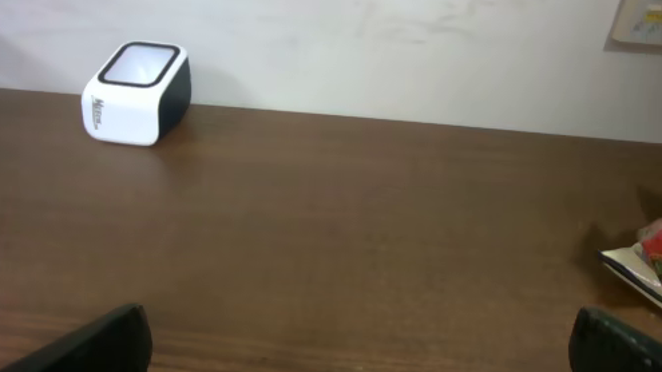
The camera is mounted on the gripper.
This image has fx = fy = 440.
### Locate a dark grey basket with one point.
Not in frame

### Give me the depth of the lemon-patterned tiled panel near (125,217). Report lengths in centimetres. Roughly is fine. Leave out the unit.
Not visible

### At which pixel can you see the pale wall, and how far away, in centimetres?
(336,10), 56 centimeters

